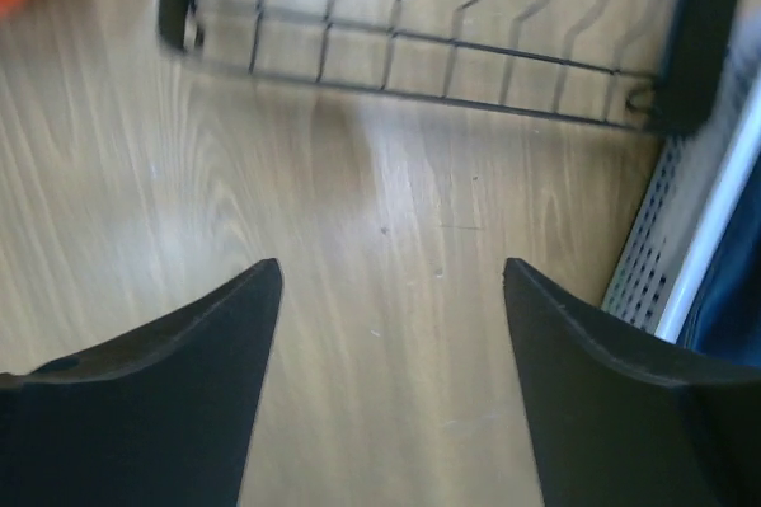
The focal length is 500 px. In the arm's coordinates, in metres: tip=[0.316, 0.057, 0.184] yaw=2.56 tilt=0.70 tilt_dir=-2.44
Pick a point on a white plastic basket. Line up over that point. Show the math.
White plastic basket: at (701, 170)
Going straight down, the gripper lands at: (336, 185)
Offset right in the image ≈ 0.201 m
Offset up in the image ≈ 0.009 m
Image right, in the arm's axes = (cos(yaw), sin(yaw)) = (cos(2.56), sin(2.56)) = (-0.836, 0.549)
Image up, in the arm's axes = (-sin(yaw), cos(yaw)) = (-0.549, -0.836)
Move = offset right * image right + offset up * image up = 0.201 * (-0.836, 0.549) + 0.009 * (-0.549, -0.836) = (-0.173, 0.103) m
New position = tip + move = (0.316, 0.057) + (-0.173, 0.103) = (0.143, 0.160) m
Distance to move = sqrt((-0.173)^2 + 0.103^2) = 0.201 m
Already lined up (within 0.02 m)? 0.201 >= 0.02, so no
